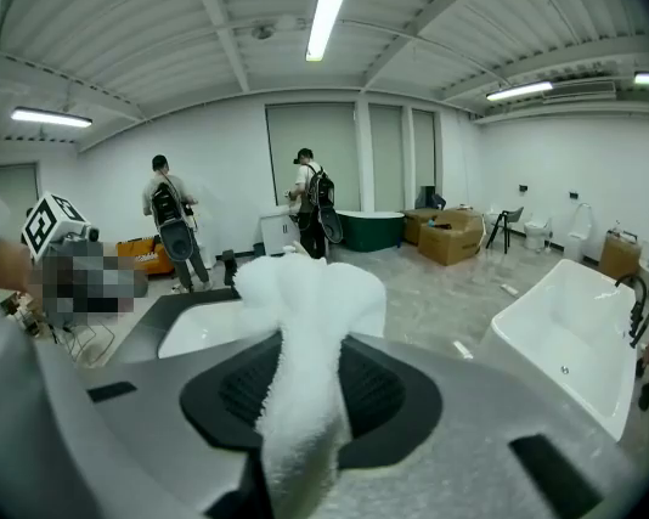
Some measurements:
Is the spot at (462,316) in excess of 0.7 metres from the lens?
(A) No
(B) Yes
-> (B)
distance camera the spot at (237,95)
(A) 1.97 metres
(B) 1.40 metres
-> (A)
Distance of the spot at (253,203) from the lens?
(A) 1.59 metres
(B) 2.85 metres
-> (B)
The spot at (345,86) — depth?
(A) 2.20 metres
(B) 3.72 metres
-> (A)
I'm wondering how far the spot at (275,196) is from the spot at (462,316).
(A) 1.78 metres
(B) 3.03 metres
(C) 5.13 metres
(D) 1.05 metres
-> (B)
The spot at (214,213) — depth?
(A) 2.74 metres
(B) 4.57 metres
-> (A)
